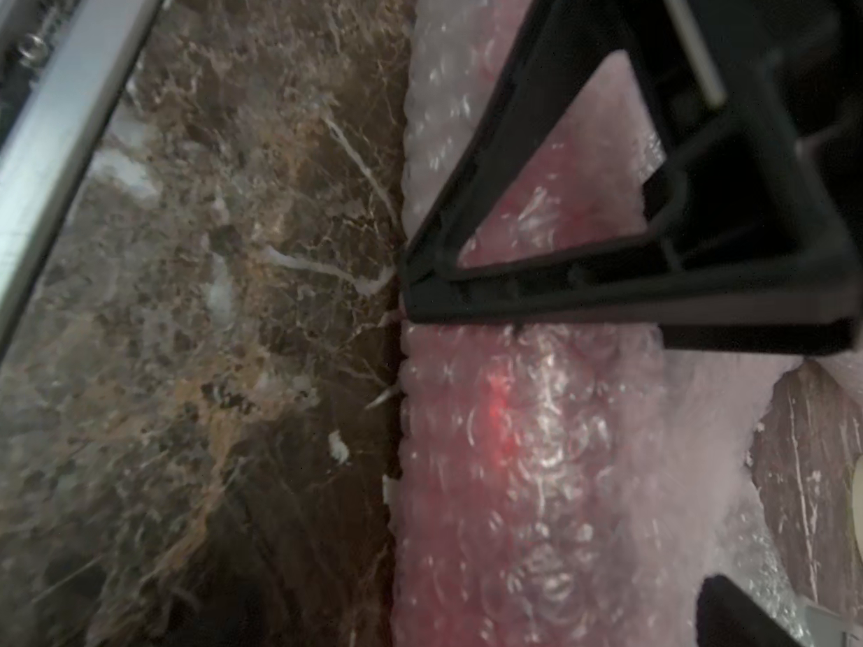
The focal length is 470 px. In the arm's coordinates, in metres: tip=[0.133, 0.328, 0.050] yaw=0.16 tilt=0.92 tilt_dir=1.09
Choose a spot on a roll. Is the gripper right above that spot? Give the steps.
Roll: at (524, 495)
Where the gripper would land: (481, 601)
Offset right in the image ≈ 0.005 m
Offset up in the image ≈ 0.019 m
Image right, in the arm's axes = (cos(yaw), sin(yaw)) = (cos(0.16), sin(0.16)) = (0.987, 0.159)
Image up, in the arm's axes = (-sin(yaw), cos(yaw)) = (-0.159, 0.987)
Move = offset right × image right + offset up × image up = 0.005 × (0.987, 0.159) + 0.019 × (-0.159, 0.987) = (0.002, 0.020) m
New position = tip + move = (0.133, 0.328) + (0.002, 0.020) = (0.135, 0.348) m
Distance to move = √(0.002² + 0.020²) = 0.02010 m
Lined up (within 0.02 m)? 0.02010 ≥ 0.02, so no
